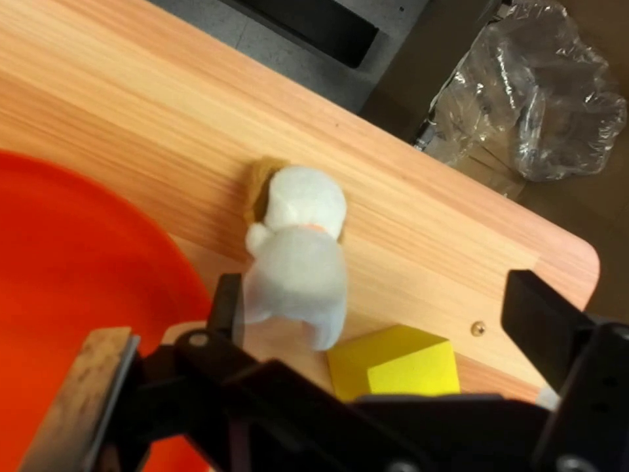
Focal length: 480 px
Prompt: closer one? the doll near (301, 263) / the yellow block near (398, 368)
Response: The doll.

